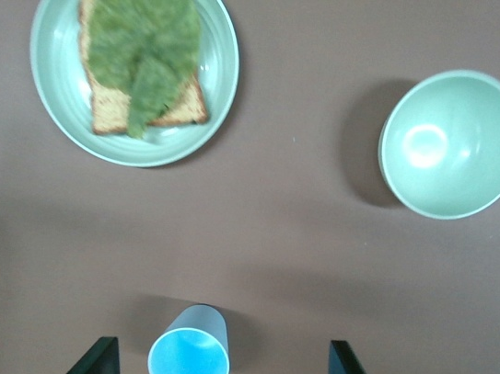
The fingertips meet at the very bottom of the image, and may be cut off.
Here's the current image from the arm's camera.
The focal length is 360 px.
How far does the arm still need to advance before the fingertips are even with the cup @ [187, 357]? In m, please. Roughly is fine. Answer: 0.22
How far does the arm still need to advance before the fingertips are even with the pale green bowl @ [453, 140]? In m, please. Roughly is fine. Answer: 0.22
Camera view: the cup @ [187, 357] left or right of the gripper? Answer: left
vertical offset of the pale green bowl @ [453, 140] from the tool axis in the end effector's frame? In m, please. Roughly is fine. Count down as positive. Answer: -0.13
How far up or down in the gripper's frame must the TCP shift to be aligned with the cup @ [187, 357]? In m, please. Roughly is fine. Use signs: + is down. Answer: 0.11
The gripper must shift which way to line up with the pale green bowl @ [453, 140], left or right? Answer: right
